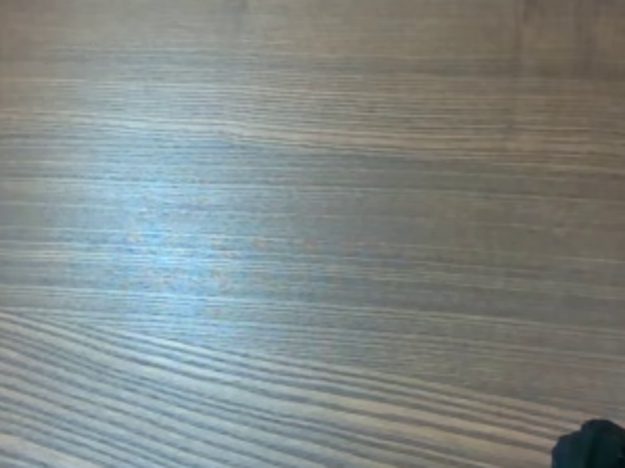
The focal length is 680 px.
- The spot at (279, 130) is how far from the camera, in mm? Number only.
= 400
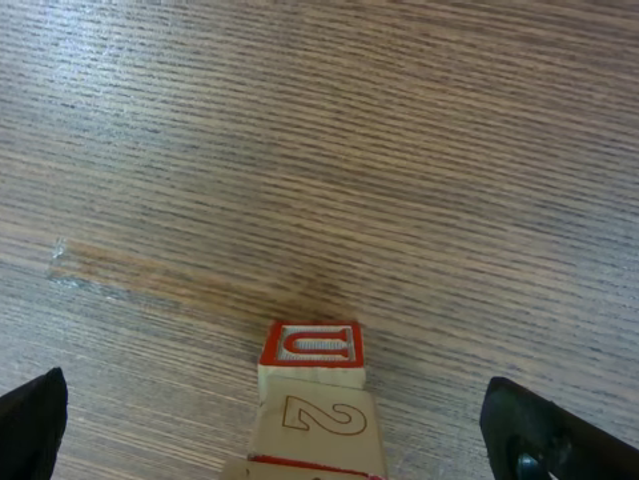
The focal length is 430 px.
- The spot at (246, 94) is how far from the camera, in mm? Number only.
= 131
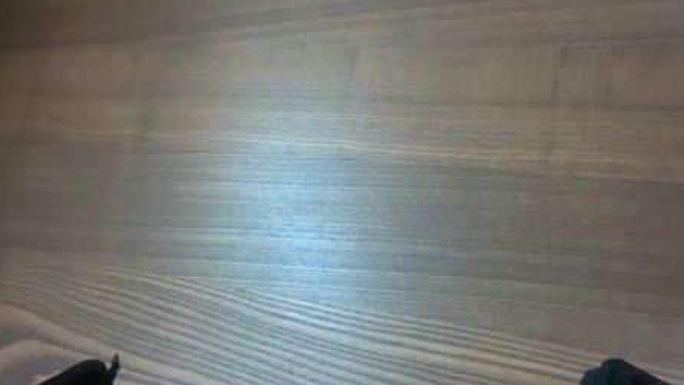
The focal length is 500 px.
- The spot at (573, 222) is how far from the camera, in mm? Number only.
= 344
